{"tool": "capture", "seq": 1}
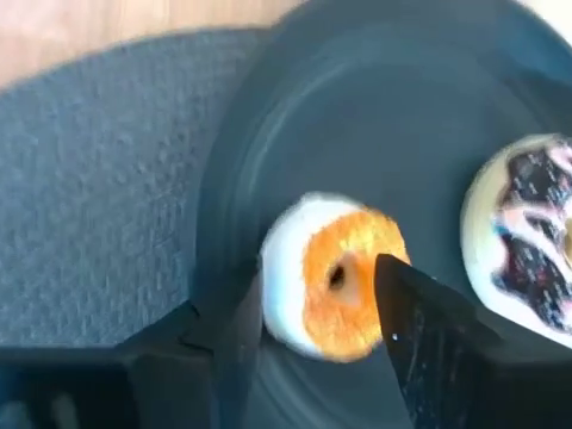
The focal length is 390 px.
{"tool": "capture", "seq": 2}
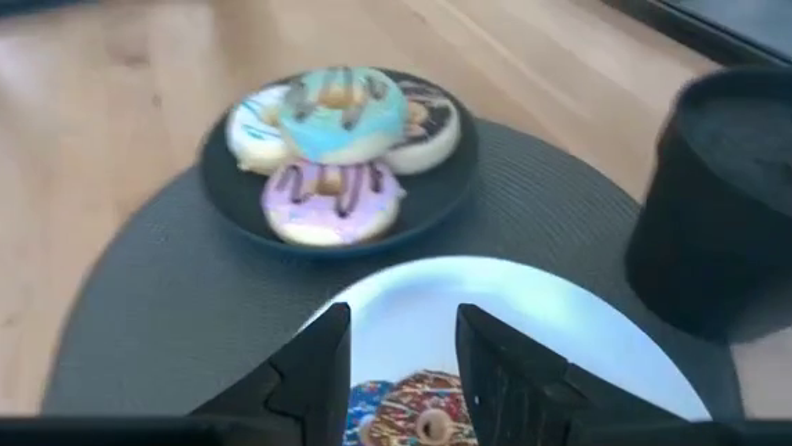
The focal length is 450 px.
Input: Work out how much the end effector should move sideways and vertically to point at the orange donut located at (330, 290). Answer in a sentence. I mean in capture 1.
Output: Jog 0.3cm to the right and 0.7cm down.
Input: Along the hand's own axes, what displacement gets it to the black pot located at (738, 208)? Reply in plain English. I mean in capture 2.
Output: To get to the black pot located at (738, 208): 13.5cm to the right, 0.9cm up and 7.4cm forward.
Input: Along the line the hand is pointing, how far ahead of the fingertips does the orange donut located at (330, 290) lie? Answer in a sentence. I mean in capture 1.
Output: It's 0.5cm.
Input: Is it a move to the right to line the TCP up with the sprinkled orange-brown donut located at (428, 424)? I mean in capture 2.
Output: Yes.
